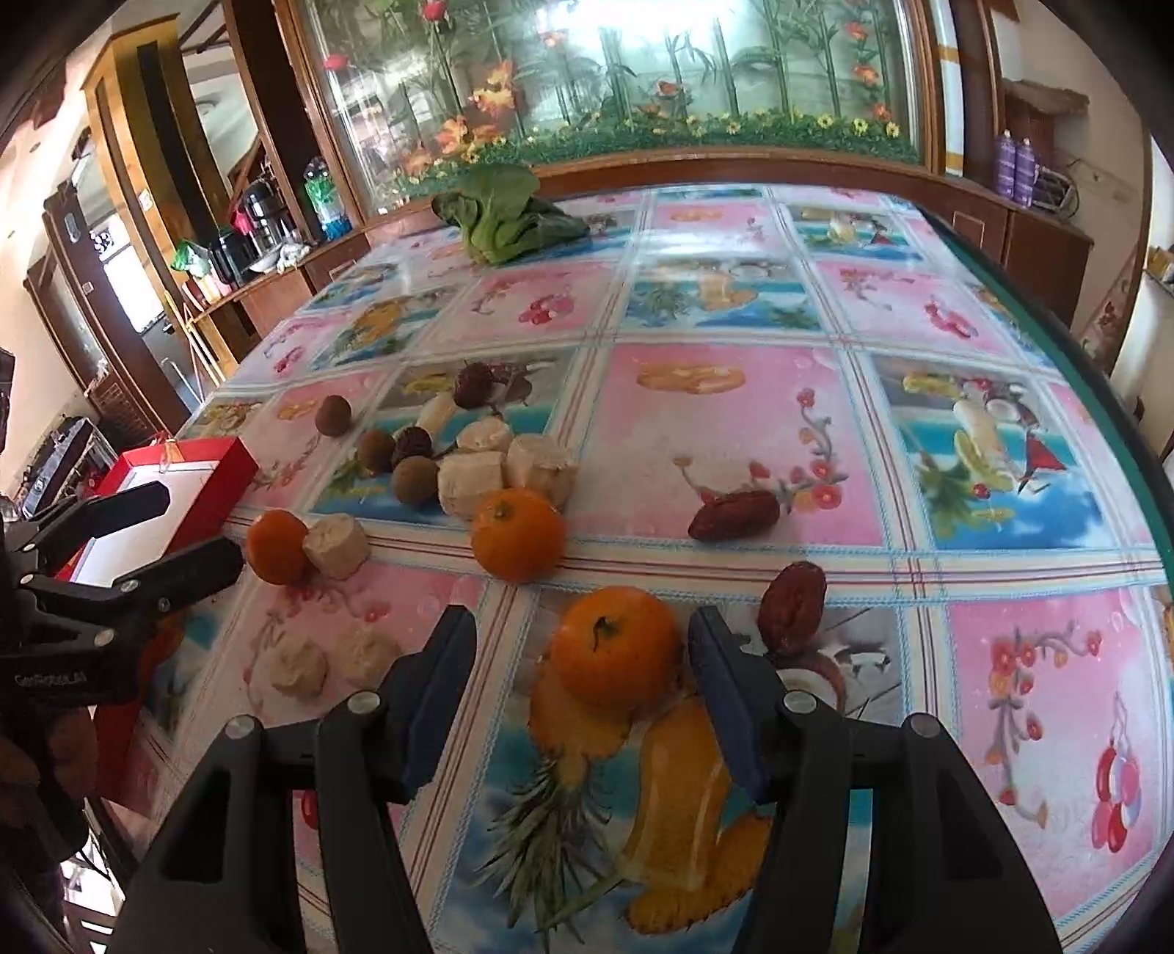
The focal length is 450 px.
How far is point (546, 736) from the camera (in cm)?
11.8
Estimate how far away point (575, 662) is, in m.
0.109
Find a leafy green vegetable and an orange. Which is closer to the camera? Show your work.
Leafy green vegetable: pixel (495, 210), depth ≈ 35.2 cm
Orange: pixel (519, 534), depth ≈ 14.0 cm
Comparison: 14.0 < 35.2
Answer: orange
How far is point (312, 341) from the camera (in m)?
0.389
